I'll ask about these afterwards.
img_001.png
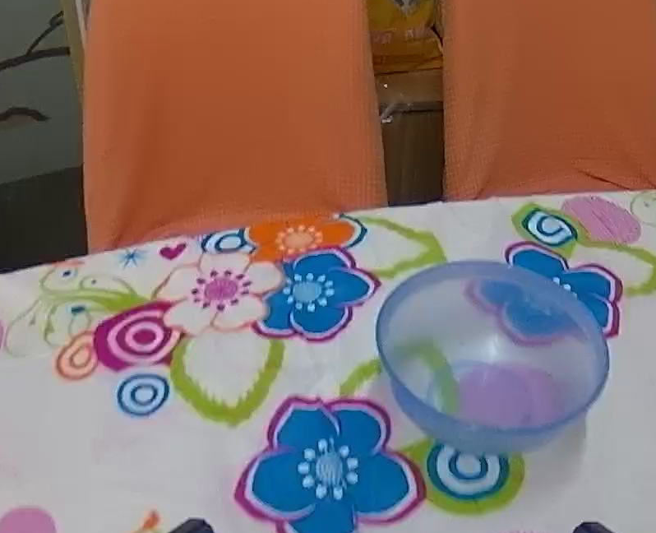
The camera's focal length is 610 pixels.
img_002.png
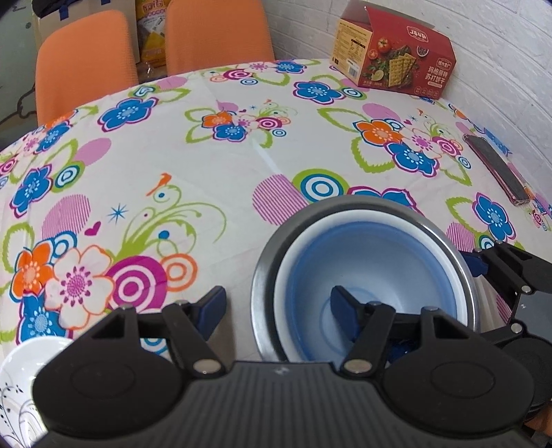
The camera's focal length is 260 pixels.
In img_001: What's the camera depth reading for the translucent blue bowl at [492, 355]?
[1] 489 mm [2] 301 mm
[2] 301 mm
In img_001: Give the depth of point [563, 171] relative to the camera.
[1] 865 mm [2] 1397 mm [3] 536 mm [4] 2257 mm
[1] 865 mm
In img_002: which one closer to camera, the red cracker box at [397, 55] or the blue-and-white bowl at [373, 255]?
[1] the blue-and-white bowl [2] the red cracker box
[1] the blue-and-white bowl
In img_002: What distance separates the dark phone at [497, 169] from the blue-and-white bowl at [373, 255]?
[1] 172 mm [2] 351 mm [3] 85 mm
[2] 351 mm
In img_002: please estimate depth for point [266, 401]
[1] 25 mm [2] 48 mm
[2] 48 mm
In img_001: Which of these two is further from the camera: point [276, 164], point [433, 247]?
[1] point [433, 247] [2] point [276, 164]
[2] point [276, 164]
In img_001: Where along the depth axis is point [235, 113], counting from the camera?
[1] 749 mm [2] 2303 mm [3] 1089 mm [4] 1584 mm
[1] 749 mm
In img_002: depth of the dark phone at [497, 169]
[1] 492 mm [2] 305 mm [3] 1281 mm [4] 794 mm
[2] 305 mm
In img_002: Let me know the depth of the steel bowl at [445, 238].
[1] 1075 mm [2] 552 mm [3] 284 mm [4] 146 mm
[4] 146 mm
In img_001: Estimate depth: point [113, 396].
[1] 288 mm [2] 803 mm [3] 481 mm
[1] 288 mm
